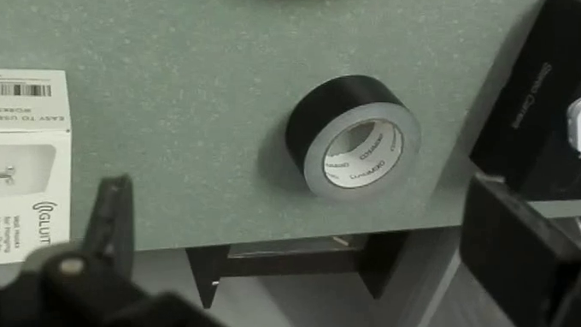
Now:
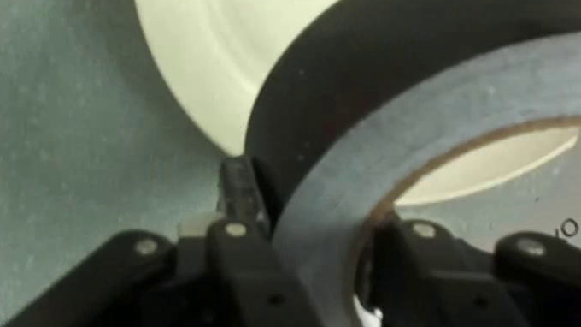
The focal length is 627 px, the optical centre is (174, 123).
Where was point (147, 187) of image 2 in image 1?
[235, 26]
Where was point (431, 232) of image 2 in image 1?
on the gripper
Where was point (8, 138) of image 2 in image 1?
[148, 27]
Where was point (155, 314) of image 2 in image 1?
on the gripper
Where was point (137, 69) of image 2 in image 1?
out of view
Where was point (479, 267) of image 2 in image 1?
on the gripper
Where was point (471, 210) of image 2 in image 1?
out of view
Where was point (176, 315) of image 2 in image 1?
on the gripper
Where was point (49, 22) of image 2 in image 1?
out of view
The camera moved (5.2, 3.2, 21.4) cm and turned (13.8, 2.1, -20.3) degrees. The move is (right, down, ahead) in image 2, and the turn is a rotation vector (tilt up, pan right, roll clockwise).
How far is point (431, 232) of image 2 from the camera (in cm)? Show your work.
Same point in image 1: it moves with the camera, so can't triangulate
Depth by eye ≈ 12.7 cm
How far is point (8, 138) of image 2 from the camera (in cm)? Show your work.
Same point in image 1: (148, 27)
Lens distortion: small
Without the rotation = (148, 27) rotated by (-13.8, -2.1, 20.3) degrees = (134, 169)
Parallax in x = 134 - 8 = 126 px
Pixels from centre = 134 - 174 = -40 px
Depth = (focal length × move right - pixels from centre × move ahead) / parallax = (627 × 5.2 - (-40) × 21.4) / 126 = (3260.4 - (-856)) / 126 = 4116.4 / 126 = 32.7 cm
